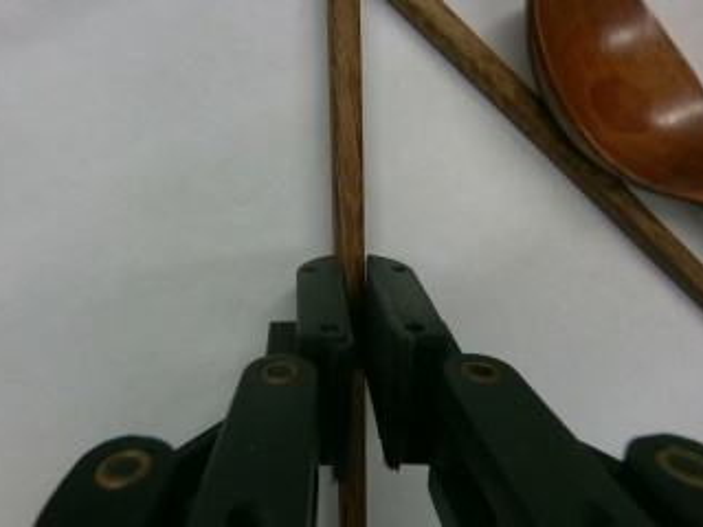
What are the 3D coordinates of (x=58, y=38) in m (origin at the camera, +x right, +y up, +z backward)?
(-0.067, 0.051, -0.103)

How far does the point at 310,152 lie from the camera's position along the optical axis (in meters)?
0.112

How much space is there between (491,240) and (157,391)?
86 mm

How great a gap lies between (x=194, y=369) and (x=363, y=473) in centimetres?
4.3

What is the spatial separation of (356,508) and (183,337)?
0.052 m

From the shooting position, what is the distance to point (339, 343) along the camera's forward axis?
70 mm

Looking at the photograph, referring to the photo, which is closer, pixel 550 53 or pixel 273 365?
pixel 273 365

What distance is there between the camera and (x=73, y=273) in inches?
4.00

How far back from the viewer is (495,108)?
121 mm

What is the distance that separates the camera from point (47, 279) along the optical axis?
0.101m

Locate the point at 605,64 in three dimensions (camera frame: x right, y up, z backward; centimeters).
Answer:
(5.8, 4.6, -11.4)

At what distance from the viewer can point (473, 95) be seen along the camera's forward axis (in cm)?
12.0

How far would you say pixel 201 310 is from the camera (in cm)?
10.6

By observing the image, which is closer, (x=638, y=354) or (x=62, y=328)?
(x=62, y=328)

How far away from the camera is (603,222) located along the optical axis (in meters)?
0.125

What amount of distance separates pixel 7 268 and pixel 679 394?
0.540ft

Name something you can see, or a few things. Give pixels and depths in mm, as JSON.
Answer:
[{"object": "brown wooden chopstick", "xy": [346, 132], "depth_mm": 106}, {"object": "wooden spoon", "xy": [646, 99], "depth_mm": 116}, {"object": "white counter", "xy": [64, 165], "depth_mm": 102}]

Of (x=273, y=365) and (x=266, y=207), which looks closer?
(x=273, y=365)
